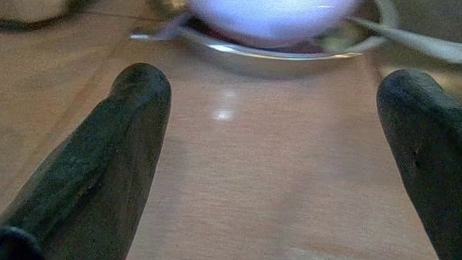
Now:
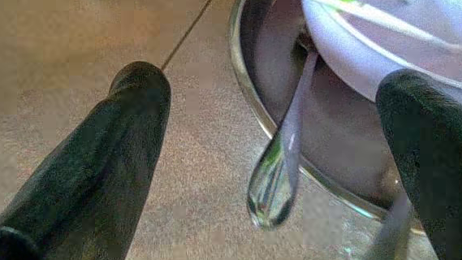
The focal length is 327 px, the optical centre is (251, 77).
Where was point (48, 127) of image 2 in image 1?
out of view
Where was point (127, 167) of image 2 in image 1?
on the gripper
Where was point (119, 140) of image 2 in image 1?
on the gripper
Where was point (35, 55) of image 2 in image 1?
out of view
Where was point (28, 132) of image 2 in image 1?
out of view
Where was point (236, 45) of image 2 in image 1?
hidden
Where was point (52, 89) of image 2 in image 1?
out of view
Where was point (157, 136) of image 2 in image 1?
on the gripper
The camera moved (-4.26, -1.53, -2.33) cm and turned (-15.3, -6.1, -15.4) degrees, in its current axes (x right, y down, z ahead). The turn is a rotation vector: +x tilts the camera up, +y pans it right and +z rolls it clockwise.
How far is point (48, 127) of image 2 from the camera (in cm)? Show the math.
In image 1: out of view, so can't triangulate
Estimated depth ≈ 15.7 cm
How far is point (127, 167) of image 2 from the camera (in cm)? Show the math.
In image 1: it moves with the camera, so can't triangulate
Estimated depth ≈ 6.8 cm
